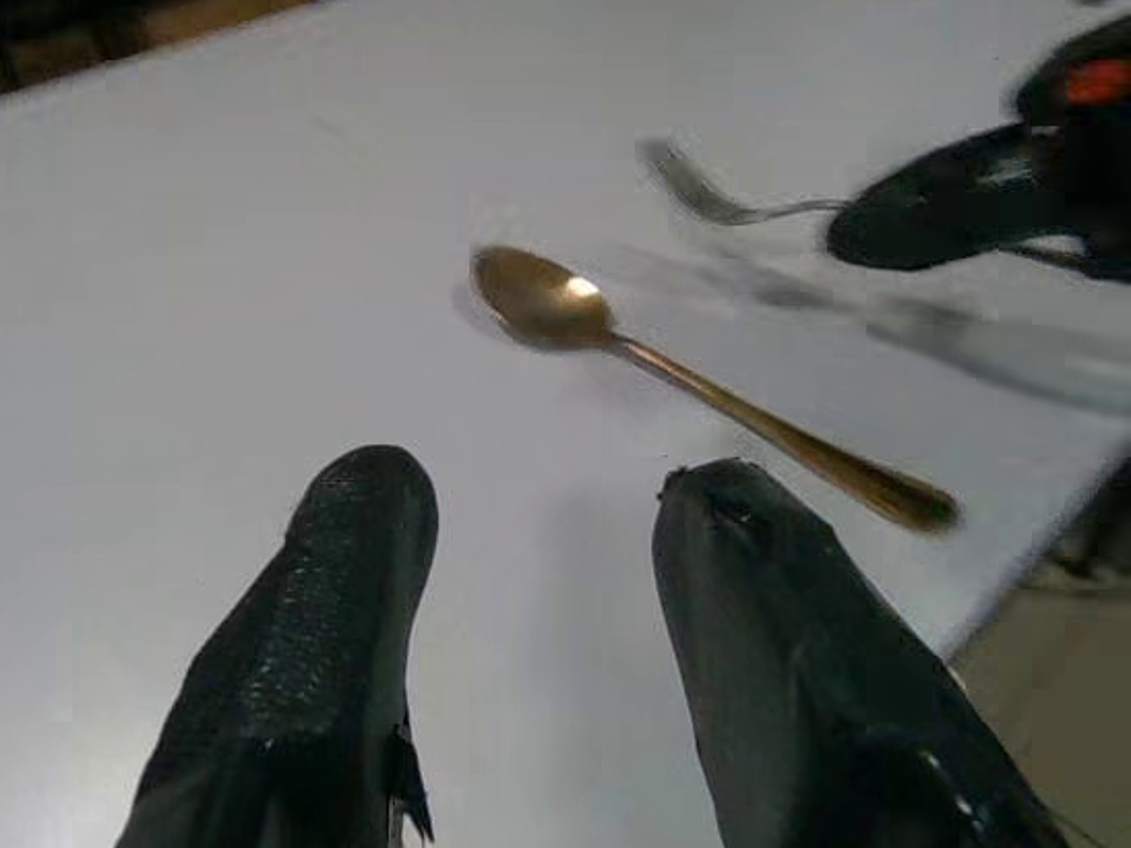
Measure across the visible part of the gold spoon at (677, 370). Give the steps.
True span ≈ 17.3 cm
Opposite edges: (476, 270), (955, 510)
Span in pixels = √((955 − 476)² + (510 − 270)²) = 536 px
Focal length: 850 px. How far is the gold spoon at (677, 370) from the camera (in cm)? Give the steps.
Depth = focal length × true span ÷ span in pixels = 850 × 17.3 ÷ 536 = 27.4 cm
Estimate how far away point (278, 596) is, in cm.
6.9
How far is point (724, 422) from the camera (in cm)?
26.2
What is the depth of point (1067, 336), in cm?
27.2
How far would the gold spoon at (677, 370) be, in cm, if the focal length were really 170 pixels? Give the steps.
Depth = focal length × true span ÷ span in pixels = 170 × 17.3 ÷ 536 = 5.5 cm
